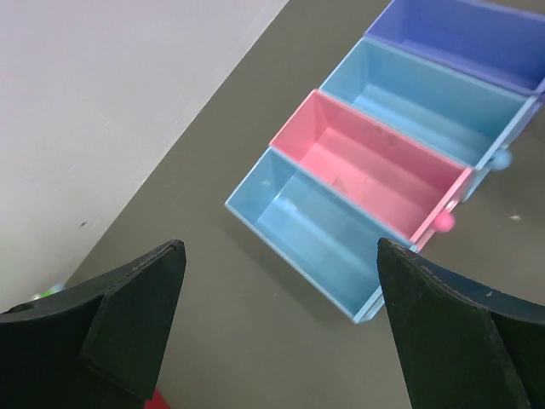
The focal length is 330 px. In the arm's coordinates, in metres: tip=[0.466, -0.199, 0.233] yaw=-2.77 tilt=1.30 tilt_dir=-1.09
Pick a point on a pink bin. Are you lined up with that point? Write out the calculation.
Pink bin: pixel (404, 185)
Going straight down, the gripper lands at: (362, 302)
Offset right in the image ≈ 0.055 m
Offset up in the image ≈ 0.116 m
Image right, in the arm's axes = (cos(yaw), sin(yaw)) = (cos(-2.77), sin(-2.77)) = (-0.932, -0.363)
Image up, in the arm's axes = (-sin(yaw), cos(yaw)) = (0.363, -0.932)
Move = offset right × image right + offset up × image up = 0.055 × (-0.932, -0.363) + 0.116 × (0.363, -0.932) = (-0.009, -0.128) m
Target = tip + move = (0.466, -0.199) + (-0.009, -0.128) = (0.457, -0.327) m
Distance to move = √((-0.009)² + (-0.128)²) = 0.128 m
Lined up (within 0.02 m)? 0.128 ≥ 0.02, so no
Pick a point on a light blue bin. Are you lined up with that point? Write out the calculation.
Light blue bin: pixel (326, 238)
Going straight down, the gripper lands at: (362, 302)
Offset right in the image ≈ -0.031 m
Offset up in the image ≈ 0.068 m
Image right, in the arm's axes = (cos(yaw), sin(yaw)) = (cos(-2.77), sin(-2.77)) = (-0.932, -0.363)
Image up, in the arm's axes = (-sin(yaw), cos(yaw)) = (0.363, -0.932)
Move = offset right × image right + offset up × image up = -0.031 × (-0.932, -0.363) + 0.068 × (0.363, -0.932) = (0.054, -0.052) m
Target = tip + move = (0.466, -0.199) + (0.054, -0.052) = (0.520, -0.251) m
Distance to move = √(0.054² + (-0.052)²) = 0.075 m
Lined up (within 0.02 m)? 0.075 ≥ 0.02, so no
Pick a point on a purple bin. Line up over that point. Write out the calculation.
Purple bin: pixel (485, 40)
Going straight down, the gripper lands at: (362, 302)
Offset right in the image ≈ 0.154 m
Offset up in the image ≈ 0.243 m
Image right, in the arm's axes = (cos(yaw), sin(yaw)) = (cos(-2.77), sin(-2.77)) = (-0.932, -0.363)
Image up, in the arm's axes = (-sin(yaw), cos(yaw)) = (0.363, -0.932)
Move = offset right × image right + offset up × image up = 0.154 × (-0.932, -0.363) + 0.243 × (0.363, -0.932) = (-0.055, -0.282) m
Target = tip + move = (0.466, -0.199) + (-0.055, -0.282) = (0.411, -0.481) m
Distance to move = √((-0.055)² + (-0.282)²) = 0.287 m
Lined up before moving (within 0.02 m)? 0.287 ≥ 0.02, so no
